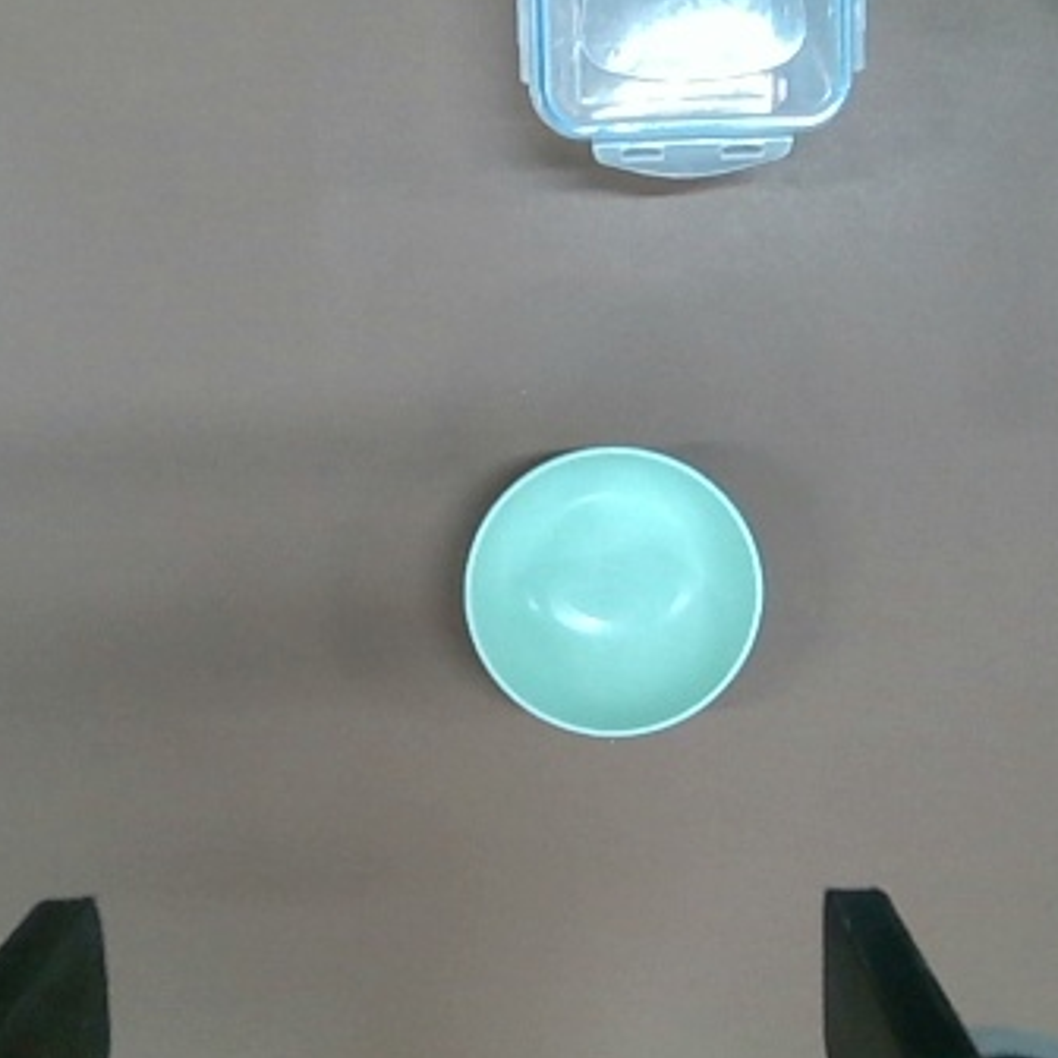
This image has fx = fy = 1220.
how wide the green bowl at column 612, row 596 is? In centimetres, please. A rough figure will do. 14 centimetres
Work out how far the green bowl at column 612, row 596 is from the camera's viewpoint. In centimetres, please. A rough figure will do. 60 centimetres
